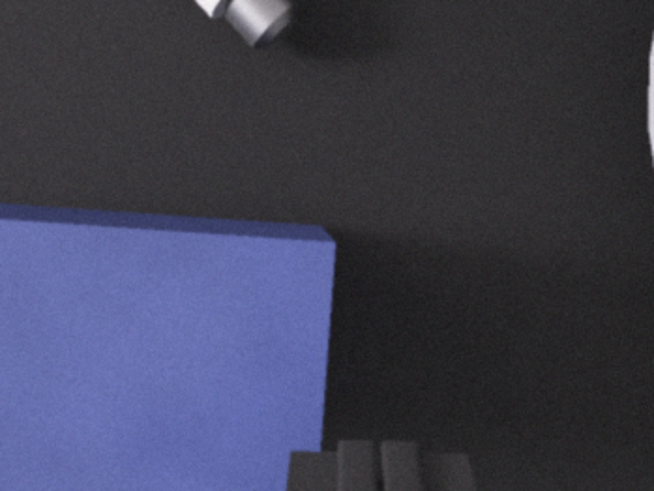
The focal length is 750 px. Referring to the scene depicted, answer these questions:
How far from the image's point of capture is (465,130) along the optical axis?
7.72 inches

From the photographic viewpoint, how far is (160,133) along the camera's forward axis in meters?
0.192

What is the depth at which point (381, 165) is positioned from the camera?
19.6 centimetres

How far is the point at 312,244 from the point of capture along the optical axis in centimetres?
13.6

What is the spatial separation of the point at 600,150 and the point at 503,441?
0.082 m

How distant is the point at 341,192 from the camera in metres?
0.196

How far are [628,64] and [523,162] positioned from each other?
0.122 feet

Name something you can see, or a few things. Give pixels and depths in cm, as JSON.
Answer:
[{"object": "block", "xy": [87, 353], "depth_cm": 13.5}]

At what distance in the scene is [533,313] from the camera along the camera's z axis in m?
0.201

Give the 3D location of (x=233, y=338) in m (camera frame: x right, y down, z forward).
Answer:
(-0.017, 0.017, 0.136)

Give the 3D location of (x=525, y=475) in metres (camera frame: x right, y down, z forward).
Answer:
(0.054, 0.063, 0.204)

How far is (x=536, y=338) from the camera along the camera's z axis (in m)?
0.201

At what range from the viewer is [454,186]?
0.197 metres

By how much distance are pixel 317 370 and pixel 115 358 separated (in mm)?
37
